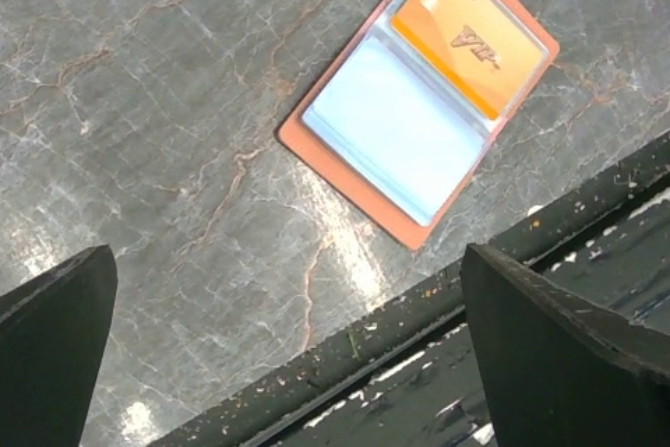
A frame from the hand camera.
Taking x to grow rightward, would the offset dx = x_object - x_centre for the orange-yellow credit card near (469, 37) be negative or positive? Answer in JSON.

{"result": "positive"}

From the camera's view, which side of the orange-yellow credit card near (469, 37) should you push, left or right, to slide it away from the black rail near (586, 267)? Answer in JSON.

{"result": "right"}

